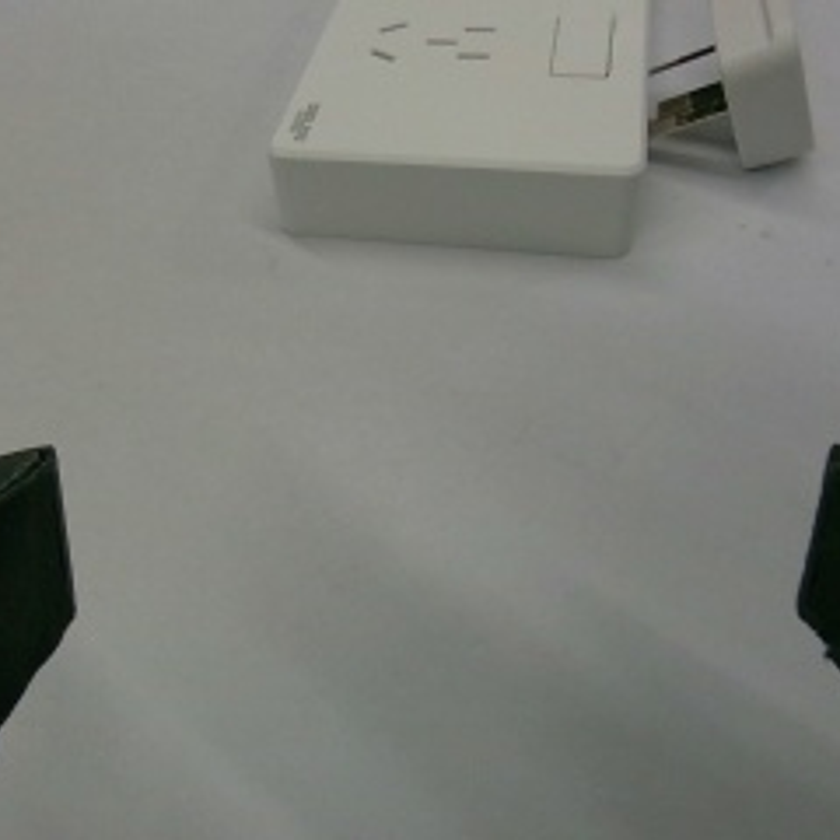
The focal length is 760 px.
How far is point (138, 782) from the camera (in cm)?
12.2
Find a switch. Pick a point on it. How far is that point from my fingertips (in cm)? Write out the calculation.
Where the fingertips would meet: at (422, 463), depth ≈ 11.2 cm
Switch: at (593, 43), depth ≈ 19.0 cm
Ahead = object depth - fingertip depth = 19.0 - 11.2 = 7.8 cm
Right of the fingertips ≈ 4.9 cm
Down from the fingertips ≈ -10.1 cm
Distance = √(ahead² + right² + down²) = √(7.8² + 4.9² + (-10.1)²) = 13.7 cm
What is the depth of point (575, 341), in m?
0.17
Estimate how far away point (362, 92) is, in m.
0.19
